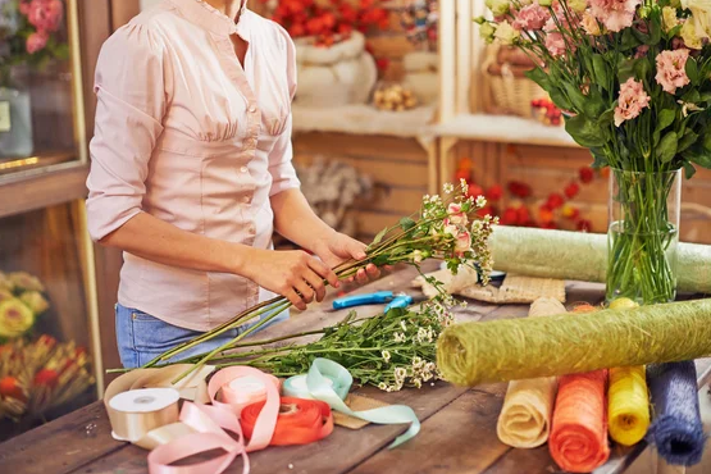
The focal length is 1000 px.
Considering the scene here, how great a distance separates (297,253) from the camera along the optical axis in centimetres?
158

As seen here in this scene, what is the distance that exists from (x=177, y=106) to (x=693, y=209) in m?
2.48

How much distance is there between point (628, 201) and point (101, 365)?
1.78 m

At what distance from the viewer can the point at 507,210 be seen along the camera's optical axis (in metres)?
4.14

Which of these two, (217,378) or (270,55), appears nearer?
(217,378)

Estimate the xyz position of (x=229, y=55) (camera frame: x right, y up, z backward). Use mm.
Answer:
(-223, 323, -1768)

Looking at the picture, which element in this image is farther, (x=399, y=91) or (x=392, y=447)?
(x=399, y=91)

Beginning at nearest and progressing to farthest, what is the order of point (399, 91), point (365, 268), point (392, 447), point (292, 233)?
point (392, 447) → point (365, 268) → point (292, 233) → point (399, 91)

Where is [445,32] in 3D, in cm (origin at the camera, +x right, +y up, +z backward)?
(34, 78, -381)

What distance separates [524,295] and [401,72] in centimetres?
263

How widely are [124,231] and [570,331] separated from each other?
0.75 m

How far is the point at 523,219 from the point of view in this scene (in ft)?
13.5

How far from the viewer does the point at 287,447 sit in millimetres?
1272

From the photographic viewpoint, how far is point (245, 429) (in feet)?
4.24

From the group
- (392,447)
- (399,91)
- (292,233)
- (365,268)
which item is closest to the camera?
(392,447)

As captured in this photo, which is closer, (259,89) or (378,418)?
(378,418)

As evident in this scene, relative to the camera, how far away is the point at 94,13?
2.75 metres

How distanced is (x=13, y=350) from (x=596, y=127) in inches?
71.5

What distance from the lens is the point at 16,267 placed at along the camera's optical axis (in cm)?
281

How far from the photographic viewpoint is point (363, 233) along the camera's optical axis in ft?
15.2

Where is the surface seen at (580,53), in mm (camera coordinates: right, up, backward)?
(385, 314, -1699)

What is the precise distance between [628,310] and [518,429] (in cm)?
26

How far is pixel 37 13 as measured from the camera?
2.72m
